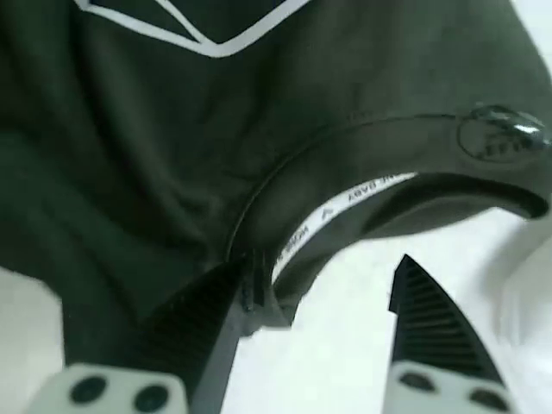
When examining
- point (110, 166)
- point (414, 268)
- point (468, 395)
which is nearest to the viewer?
point (468, 395)

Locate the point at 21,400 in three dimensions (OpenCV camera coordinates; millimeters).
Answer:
(-110, 81, 161)

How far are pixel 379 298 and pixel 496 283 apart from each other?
5.3 cm

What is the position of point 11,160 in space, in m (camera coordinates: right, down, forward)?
(-0.095, -0.016, 0.136)

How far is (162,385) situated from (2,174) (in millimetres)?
108

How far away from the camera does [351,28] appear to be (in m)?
0.143

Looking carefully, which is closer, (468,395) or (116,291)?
(468,395)

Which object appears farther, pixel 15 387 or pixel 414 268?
pixel 15 387

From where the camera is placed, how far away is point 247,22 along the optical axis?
5.49 inches

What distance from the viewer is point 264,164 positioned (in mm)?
146

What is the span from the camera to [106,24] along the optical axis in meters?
0.133

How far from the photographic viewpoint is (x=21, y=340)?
156 mm

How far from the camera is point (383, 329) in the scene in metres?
0.172

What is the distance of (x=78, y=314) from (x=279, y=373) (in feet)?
0.282

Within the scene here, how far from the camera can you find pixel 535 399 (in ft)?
0.604

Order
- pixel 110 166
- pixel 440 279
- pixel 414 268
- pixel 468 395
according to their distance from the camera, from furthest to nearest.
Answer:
1. pixel 440 279
2. pixel 110 166
3. pixel 414 268
4. pixel 468 395

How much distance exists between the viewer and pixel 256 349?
0.551ft

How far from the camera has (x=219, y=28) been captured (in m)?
0.139

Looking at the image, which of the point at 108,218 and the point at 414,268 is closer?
the point at 414,268

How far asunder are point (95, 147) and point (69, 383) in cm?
9.2

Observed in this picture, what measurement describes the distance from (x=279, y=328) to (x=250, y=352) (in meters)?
0.017

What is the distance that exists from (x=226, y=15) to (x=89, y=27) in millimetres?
46

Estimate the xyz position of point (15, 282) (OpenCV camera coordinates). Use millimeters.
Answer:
(-105, 29, 152)
